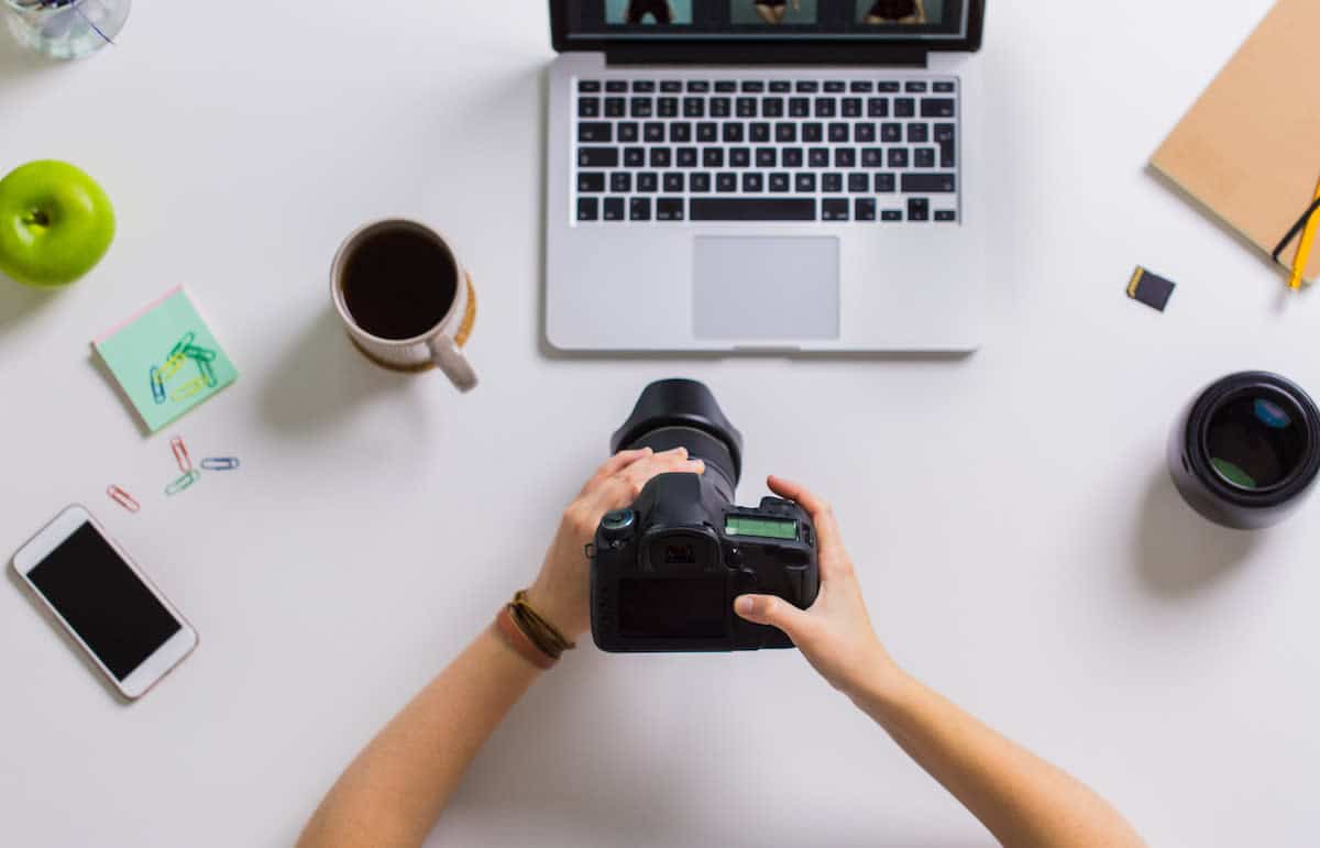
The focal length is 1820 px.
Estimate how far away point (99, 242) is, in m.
1.270
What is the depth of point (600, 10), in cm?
125.6
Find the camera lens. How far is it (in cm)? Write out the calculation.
Location: (1255, 441)
Edges: (1207, 454), (1302, 428)
Size in the image = sqrt((1302 - 1207)**2 + (454 - 428)**2) = 98 px
Real size ~ 6.8 cm
Distance = focal length * real size / size in the image = 1820 * 6.8 / 98 = 126.3 cm
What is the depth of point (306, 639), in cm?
126.4
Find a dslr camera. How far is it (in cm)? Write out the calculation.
Location: (694, 540)
Edges: (686, 382), (700, 649)
Size in the image = sqrt((700 - 686)**2 + (649 - 382)**2) = 267 px
Real size ~ 15.8 cm
Distance = focal length * real size / size in the image = 1820 * 15.8 / 267 = 107.7 cm
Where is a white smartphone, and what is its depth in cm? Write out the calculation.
Location: (105, 602)
Edges: (41, 530), (167, 672)
Size in the image = sqrt((167 - 41)**2 + (672 - 530)**2) = 190 px
Real size ~ 13.3 cm
Distance = focal length * real size / size in the image = 1820 * 13.3 / 190 = 127.4 cm
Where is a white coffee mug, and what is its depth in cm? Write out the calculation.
Location: (429, 340)
Edges: (351, 234), (473, 387)
Size in the image = sqrt((473 - 351)**2 + (387 - 234)**2) = 196 px
Real size ~ 13.1 cm
Distance = focal length * real size / size in the image = 1820 * 13.1 / 196 = 121.6 cm
